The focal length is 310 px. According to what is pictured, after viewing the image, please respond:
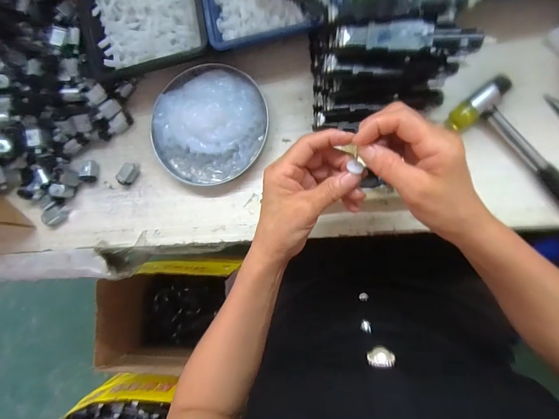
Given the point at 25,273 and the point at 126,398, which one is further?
the point at 126,398

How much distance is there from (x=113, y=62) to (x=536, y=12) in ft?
1.531

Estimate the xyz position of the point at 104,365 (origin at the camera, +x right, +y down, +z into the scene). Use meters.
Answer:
(-0.396, 0.353, 0.712)

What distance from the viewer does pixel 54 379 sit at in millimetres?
1207

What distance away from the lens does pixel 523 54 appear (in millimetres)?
335

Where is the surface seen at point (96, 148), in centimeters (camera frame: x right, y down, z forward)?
(-24.1, -8.0, 41.3)

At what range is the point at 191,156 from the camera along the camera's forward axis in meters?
0.388

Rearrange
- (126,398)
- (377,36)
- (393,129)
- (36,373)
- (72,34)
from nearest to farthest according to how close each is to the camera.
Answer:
(393,129), (377,36), (72,34), (126,398), (36,373)

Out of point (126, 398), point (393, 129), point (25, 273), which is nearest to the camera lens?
point (393, 129)

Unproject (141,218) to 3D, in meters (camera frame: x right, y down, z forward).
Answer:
(-0.177, 0.011, 0.403)

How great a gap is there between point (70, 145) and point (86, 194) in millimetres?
66

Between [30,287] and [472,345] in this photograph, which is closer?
[472,345]

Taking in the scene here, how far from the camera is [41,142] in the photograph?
0.385m

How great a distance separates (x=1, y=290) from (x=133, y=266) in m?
1.246

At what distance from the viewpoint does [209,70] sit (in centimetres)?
38.0

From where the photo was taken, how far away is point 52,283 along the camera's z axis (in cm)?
120.3

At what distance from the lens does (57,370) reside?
121.4cm

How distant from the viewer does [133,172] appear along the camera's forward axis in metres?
0.400

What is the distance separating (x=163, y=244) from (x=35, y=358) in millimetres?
1265

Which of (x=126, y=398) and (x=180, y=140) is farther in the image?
(x=126, y=398)

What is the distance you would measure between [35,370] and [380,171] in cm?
154.3

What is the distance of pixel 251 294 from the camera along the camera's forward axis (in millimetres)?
280

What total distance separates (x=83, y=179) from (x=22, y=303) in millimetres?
1206
